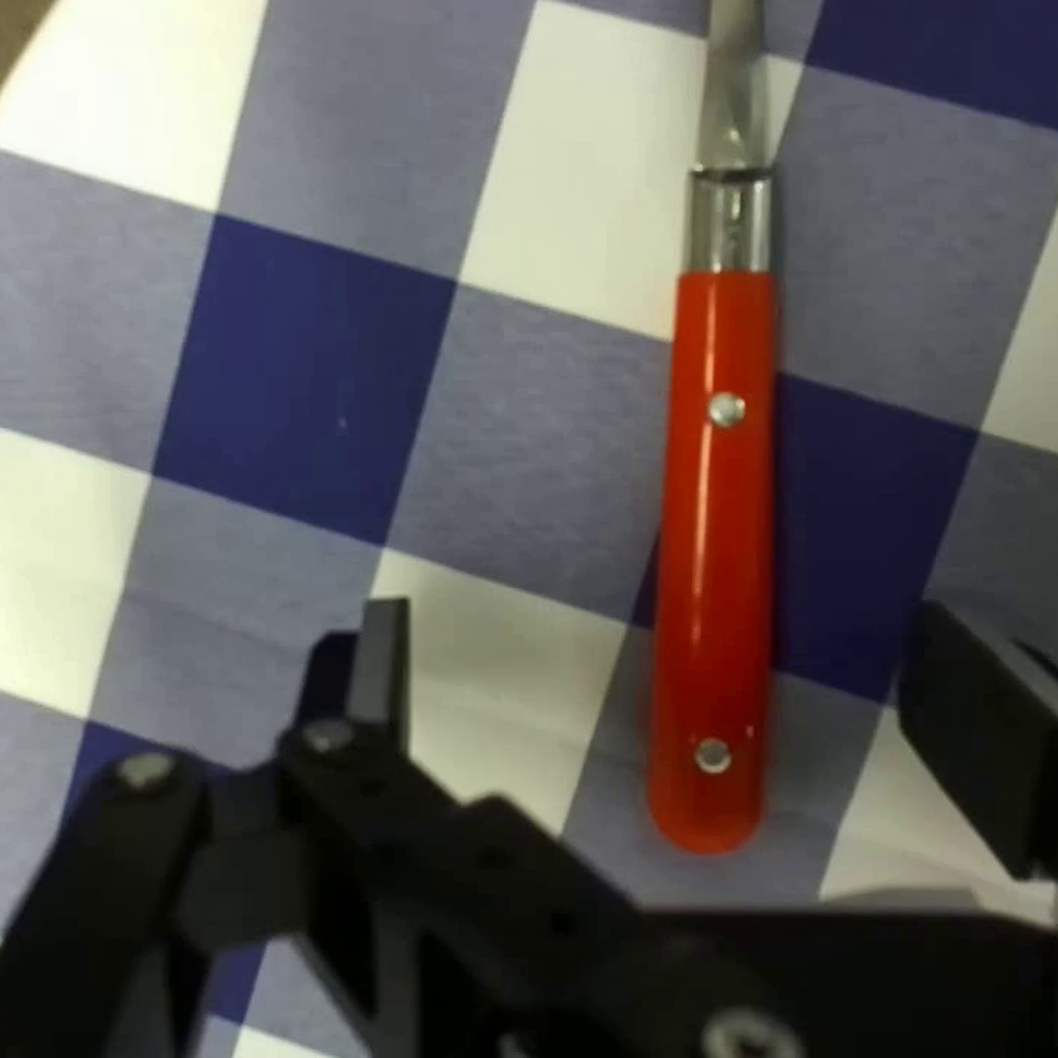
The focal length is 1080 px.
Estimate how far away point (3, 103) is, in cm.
17.5
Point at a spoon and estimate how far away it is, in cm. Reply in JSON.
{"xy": [720, 443], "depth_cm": 15.2}
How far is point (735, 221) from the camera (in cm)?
15.2
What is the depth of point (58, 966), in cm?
8.7
